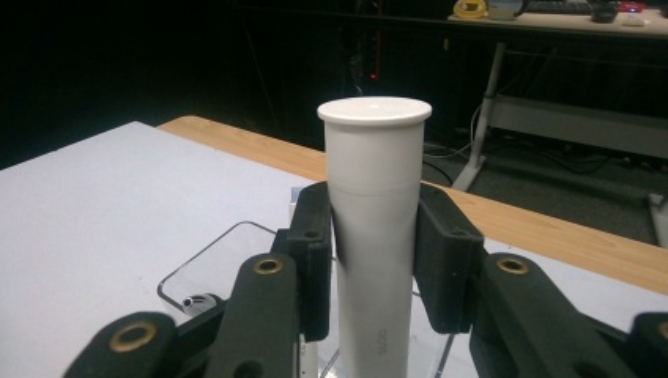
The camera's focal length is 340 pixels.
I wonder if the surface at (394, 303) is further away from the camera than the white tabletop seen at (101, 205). No
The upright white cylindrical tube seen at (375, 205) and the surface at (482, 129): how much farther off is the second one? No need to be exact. 1.5 m
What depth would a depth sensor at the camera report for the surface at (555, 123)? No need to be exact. 1.5 m
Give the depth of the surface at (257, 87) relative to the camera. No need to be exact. 1.4 m
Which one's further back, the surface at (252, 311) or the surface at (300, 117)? The surface at (300, 117)
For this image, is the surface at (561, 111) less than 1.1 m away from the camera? No
